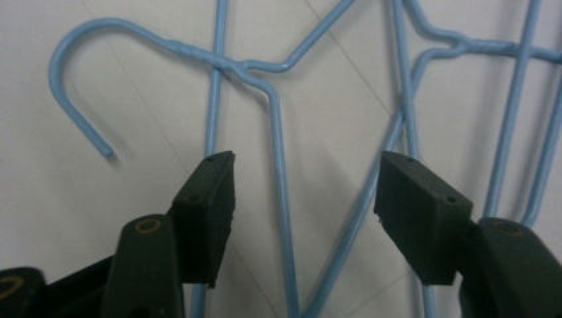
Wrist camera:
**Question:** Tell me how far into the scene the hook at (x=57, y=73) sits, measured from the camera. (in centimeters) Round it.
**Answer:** 13 centimeters.

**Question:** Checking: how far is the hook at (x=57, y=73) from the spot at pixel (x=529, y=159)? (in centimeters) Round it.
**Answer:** 22 centimeters.

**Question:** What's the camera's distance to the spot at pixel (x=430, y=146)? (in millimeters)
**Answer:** 132 millimeters.

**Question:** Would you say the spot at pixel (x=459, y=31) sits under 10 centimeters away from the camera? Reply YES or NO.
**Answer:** NO.

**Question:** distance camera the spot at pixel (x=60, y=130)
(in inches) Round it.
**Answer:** 5 inches.

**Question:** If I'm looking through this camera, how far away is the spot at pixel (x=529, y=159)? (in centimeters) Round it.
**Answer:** 13 centimeters.

